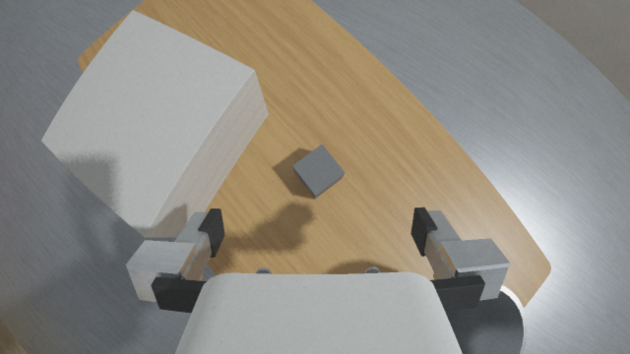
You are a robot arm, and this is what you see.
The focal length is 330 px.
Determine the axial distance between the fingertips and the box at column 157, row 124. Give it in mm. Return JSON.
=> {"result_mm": 42}
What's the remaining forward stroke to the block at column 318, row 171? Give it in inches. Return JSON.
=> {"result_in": 3.1}
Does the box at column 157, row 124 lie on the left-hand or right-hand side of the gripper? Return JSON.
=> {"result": "left"}
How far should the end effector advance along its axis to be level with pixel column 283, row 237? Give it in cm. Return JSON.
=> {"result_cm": 7.5}
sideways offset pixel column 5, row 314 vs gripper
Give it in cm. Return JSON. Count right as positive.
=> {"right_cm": -34.9}
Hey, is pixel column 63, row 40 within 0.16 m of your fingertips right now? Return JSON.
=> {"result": false}
